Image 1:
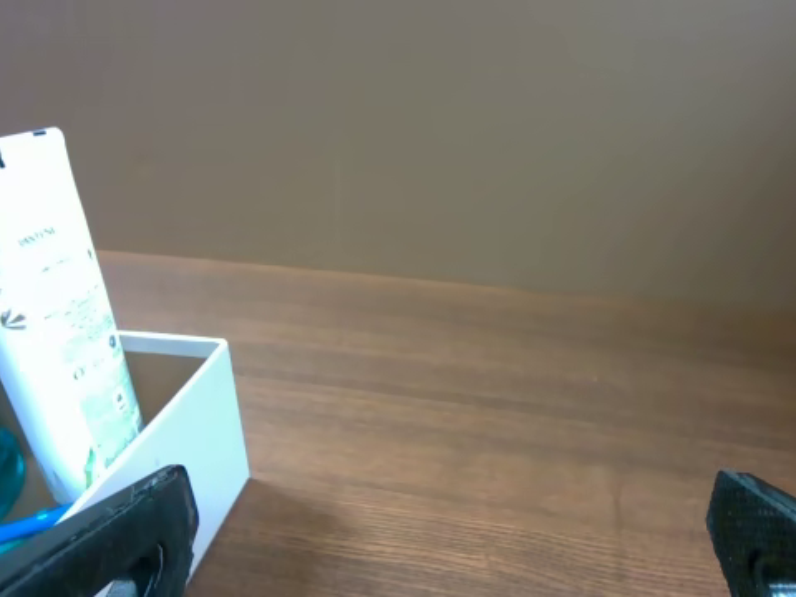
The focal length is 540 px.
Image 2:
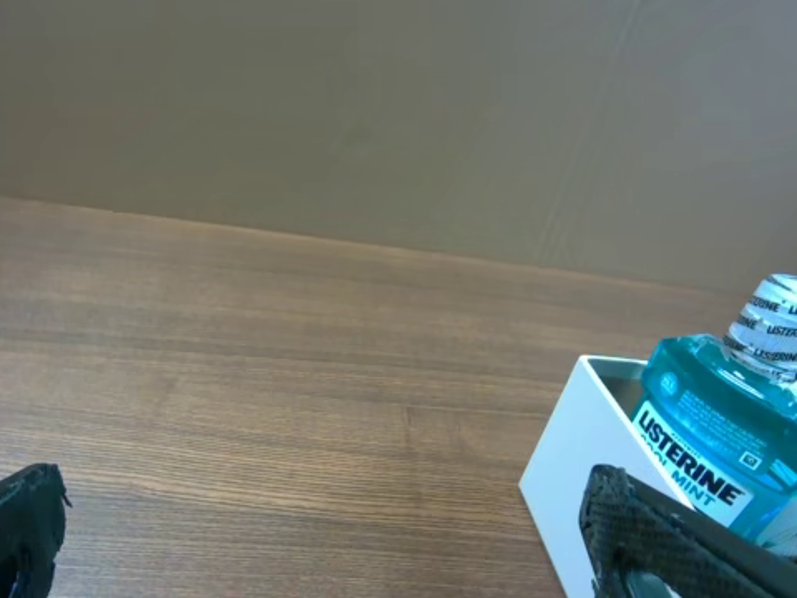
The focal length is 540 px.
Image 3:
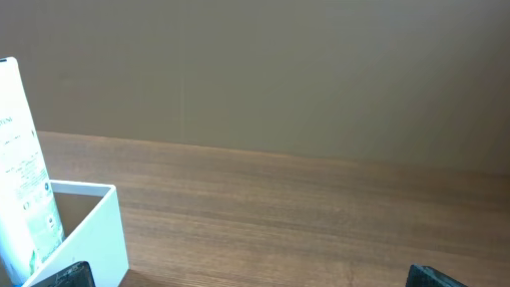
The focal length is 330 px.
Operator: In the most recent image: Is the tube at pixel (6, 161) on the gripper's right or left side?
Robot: Left
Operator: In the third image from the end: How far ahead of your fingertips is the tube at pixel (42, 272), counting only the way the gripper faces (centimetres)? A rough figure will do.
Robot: 14 cm
